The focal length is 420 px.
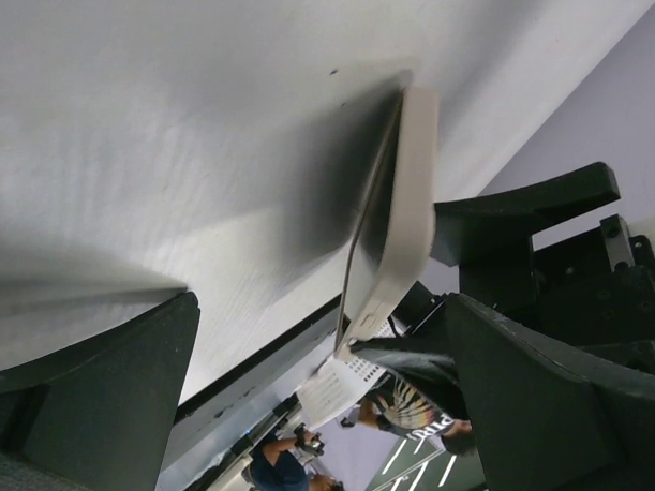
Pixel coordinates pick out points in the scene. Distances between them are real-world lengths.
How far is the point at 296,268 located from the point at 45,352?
133mm

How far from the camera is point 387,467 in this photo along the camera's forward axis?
3626 millimetres

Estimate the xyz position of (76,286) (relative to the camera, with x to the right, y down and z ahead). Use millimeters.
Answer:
(-59, 10, 98)

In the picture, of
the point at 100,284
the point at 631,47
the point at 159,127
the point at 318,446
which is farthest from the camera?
the point at 318,446

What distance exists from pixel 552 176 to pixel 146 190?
766 mm

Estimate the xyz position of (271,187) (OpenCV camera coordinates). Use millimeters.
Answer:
(-18, -19, 134)

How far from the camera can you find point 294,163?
0.440ft

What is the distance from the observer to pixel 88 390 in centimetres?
8.0

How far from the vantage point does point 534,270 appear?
0.757 ft

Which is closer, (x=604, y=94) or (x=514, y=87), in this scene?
(x=514, y=87)

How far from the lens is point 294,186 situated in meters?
0.147

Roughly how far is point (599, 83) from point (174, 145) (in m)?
0.751

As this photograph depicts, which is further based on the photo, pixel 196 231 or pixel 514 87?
pixel 514 87

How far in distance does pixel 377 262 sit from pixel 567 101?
69.1 centimetres

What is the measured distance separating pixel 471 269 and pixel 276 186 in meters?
0.169

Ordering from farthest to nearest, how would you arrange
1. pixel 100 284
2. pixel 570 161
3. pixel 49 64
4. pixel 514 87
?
pixel 570 161
pixel 514 87
pixel 100 284
pixel 49 64

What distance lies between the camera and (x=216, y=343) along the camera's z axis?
222mm

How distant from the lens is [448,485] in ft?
12.486

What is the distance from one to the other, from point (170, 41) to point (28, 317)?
0.070 m

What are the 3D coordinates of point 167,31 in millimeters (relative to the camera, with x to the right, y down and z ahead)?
(-25, -34, 67)

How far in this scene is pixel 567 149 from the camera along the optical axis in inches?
27.39

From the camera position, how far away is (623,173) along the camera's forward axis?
0.663 m

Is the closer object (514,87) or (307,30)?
(307,30)
